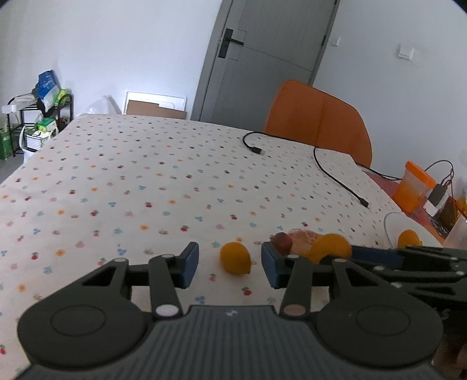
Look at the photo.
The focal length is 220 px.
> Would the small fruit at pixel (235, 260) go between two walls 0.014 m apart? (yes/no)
no
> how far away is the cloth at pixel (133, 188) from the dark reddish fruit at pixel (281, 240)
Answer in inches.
It's about 6.6 in.
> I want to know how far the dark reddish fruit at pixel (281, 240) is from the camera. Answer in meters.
0.191 m.
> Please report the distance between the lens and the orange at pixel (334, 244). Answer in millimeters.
Approximately 161 mm.
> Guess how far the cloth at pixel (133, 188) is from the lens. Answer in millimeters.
About 227 mm from the camera.
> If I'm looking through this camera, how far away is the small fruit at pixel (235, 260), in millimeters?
I'd say 168 mm.
